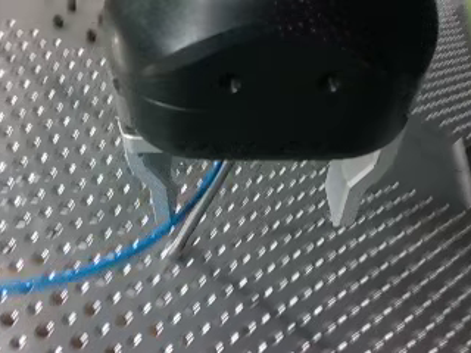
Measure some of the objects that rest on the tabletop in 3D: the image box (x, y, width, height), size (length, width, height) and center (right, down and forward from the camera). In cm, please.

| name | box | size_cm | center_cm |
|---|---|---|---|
| thin metal rod | [165, 162, 69, 94] | [1.5, 1.1, 8.8] | [-2.5, 2.4, 27.8] |

